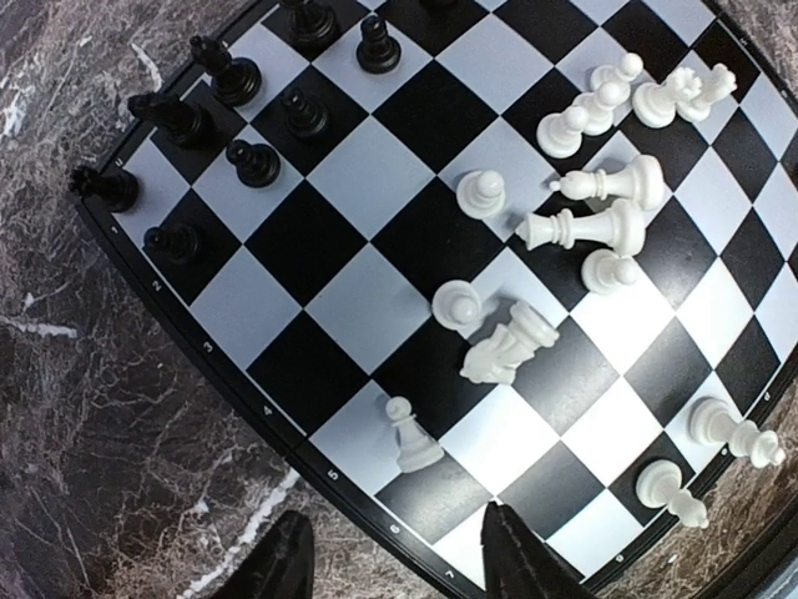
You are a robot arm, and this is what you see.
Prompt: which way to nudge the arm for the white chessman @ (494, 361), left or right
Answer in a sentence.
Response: To grasp the white chessman @ (494, 361), the jaws have to slide right.

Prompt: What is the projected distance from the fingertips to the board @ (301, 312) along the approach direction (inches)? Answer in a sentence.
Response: The approach-axis offset between the TCP and the board @ (301, 312) is 2.6 inches.

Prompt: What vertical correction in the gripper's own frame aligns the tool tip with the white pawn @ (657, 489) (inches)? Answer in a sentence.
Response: The TCP, moving up or down in gripper coordinates to center on the white pawn @ (657, 489), needs to go 1.1 inches down.

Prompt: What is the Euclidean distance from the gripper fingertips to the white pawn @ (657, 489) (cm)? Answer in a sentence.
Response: From the end effector fingertips to the white pawn @ (657, 489) it is 10.5 centimeters.

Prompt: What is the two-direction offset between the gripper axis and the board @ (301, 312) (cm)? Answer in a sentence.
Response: The in-plane displacement from the gripper axis to the board @ (301, 312) amounts to 3.2 centimeters left and 2.5 centimeters up.

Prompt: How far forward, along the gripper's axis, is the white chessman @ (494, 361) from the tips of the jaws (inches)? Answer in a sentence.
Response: Looking down the gripper's axis, the fingertips are behind the white chessman @ (494, 361) by 2.0 inches.

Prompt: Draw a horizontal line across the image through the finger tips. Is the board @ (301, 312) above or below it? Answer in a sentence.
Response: In the image, the board @ (301, 312) is above the finger tips.

